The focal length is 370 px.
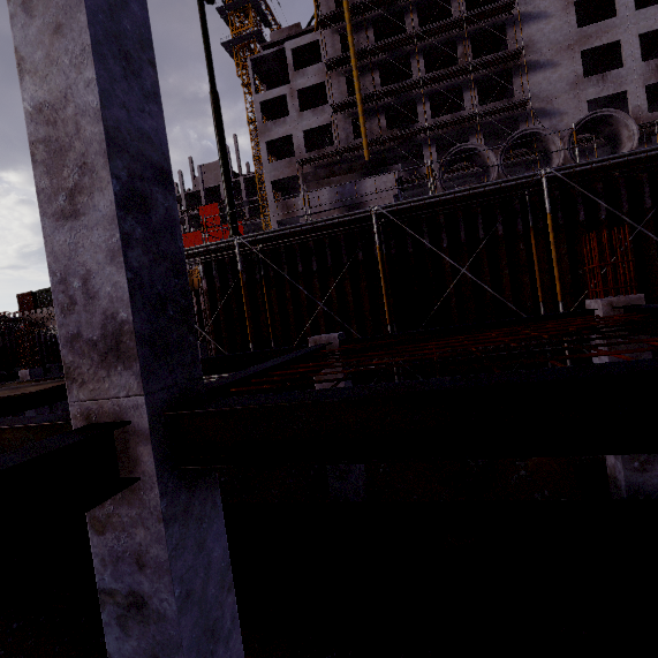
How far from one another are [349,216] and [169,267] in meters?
8.14

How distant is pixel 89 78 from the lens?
2.23 metres

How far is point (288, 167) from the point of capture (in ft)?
120

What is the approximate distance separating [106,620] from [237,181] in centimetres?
7012

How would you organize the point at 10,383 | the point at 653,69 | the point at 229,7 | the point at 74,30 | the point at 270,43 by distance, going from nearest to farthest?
the point at 74,30 < the point at 10,383 < the point at 653,69 < the point at 270,43 < the point at 229,7

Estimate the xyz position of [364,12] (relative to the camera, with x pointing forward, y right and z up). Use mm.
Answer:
(33174, 3287, 28969)

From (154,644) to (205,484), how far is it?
0.95m

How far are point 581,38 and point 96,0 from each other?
1611 inches

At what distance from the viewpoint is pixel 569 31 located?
97.0 ft

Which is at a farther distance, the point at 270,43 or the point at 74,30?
the point at 270,43

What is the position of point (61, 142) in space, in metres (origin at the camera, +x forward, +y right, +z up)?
(2.32, -1.68, 1.18)

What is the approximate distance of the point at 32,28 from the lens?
232 cm

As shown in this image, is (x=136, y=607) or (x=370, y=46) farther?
(x=370, y=46)

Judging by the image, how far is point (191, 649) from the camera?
7.85 ft

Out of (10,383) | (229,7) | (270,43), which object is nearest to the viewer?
(10,383)

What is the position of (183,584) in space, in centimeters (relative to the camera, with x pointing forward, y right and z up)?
(239, -93, -163)

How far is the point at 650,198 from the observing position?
9.30m

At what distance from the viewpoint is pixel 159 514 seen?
2303mm

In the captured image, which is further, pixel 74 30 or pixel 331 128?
pixel 331 128

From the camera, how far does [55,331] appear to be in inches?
1312

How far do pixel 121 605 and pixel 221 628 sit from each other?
0.73 metres

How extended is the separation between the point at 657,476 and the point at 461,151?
31.0 feet

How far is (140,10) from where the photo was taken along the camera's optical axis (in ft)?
8.80
